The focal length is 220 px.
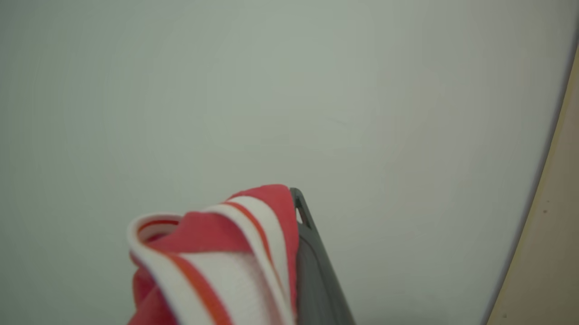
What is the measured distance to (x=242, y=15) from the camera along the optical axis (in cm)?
44.3

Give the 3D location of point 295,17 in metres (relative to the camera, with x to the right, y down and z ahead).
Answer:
(0.012, -0.302, 0.402)

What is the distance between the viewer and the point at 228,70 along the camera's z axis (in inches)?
17.93

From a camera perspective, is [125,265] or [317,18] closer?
[317,18]

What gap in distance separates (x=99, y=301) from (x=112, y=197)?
0.243 m

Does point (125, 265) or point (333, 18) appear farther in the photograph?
point (125, 265)

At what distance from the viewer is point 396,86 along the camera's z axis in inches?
15.94

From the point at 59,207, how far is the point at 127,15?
0.401 metres

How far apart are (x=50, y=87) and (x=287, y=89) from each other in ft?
1.467

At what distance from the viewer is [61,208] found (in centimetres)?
42.7

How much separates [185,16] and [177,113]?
0.190 meters

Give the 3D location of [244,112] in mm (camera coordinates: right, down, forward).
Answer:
(-93, -142, 463)

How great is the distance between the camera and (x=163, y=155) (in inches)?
18.05

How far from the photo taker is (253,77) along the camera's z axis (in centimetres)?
44.9

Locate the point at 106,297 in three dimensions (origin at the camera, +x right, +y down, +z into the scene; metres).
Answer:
(-0.407, 0.264, 0.476)

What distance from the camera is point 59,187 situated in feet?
1.382

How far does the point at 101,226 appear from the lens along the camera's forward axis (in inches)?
17.76

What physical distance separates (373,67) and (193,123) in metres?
0.373

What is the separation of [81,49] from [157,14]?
156mm

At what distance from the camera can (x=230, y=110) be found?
0.468 m
